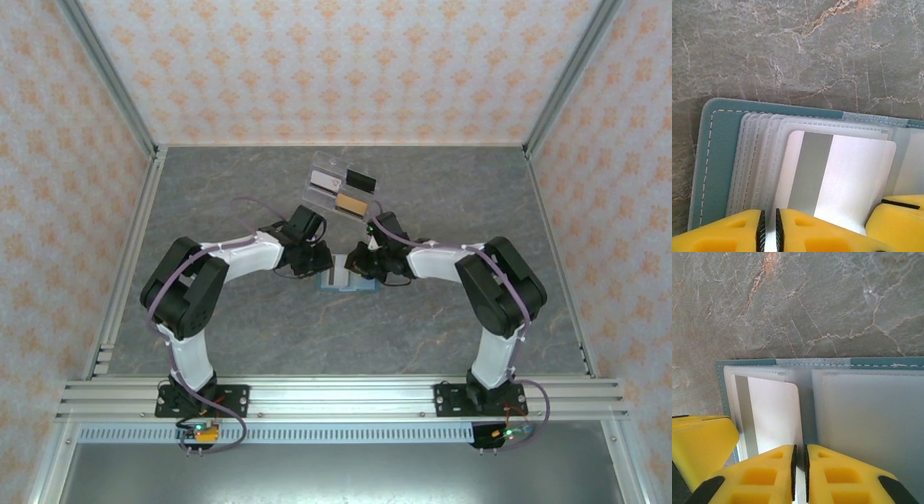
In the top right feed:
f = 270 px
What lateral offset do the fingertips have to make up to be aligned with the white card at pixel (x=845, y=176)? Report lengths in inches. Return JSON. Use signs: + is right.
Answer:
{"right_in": 1.2}
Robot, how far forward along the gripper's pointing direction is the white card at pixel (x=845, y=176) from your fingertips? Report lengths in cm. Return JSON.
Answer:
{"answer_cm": 2.0}
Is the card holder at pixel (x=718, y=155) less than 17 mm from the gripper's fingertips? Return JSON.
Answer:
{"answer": false}
